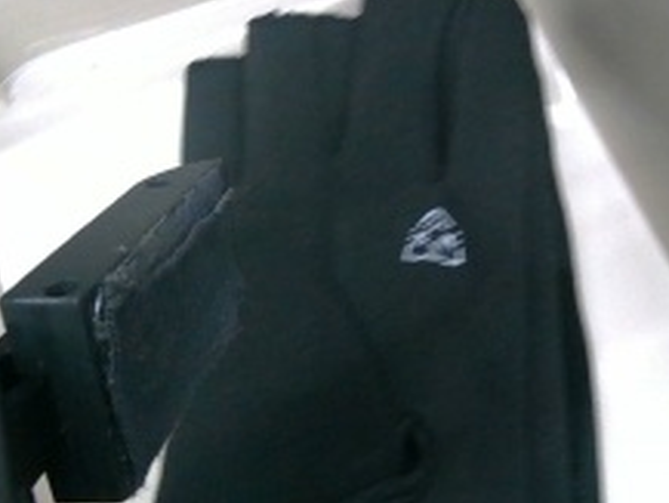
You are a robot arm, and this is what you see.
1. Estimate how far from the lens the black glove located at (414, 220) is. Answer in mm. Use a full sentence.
The range from the camera to the black glove located at (414, 220) is 181 millimetres.
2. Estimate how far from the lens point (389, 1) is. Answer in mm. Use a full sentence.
The range from the camera to point (389, 1) is 205 millimetres.
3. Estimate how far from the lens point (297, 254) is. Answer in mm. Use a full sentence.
The range from the camera to point (297, 254) is 185 millimetres.
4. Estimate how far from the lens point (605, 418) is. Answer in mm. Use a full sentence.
The range from the camera to point (605, 418) is 174 millimetres.
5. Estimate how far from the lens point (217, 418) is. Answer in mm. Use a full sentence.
The range from the camera to point (217, 418) is 170 millimetres.
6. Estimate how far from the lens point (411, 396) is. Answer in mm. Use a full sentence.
The range from the camera to point (411, 396) is 167 millimetres.
